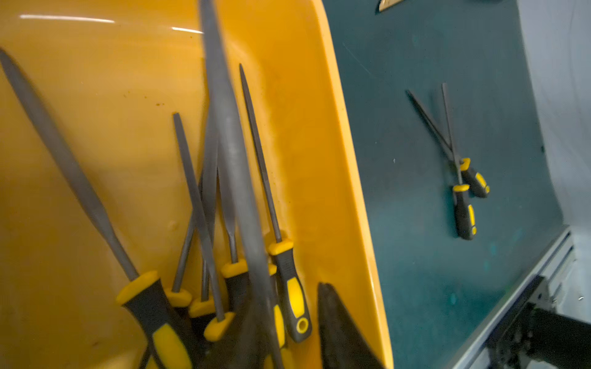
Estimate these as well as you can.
Query: Straight-line distance, gripper fingertips to the black-and-yellow handle at pixel column 462, row 206?
Result: I'd put it at 9.6 in.
Query: Horizontally speaking, is the thin grey shaft at pixel column 183, row 146 right of the tool tip? Reply YES or NO.
Result: NO
Query: How far ahead of the fingertips, along the approach axis, is the thin grey shaft at pixel column 183, row 146?
Result: 2.0 in or so.
Query: If I want the jaws centered on the thin grey shaft at pixel column 183, row 146 vertically in the wrist view, how far up or down do I go?
Result: 2.0 in up relative to the gripper axis.
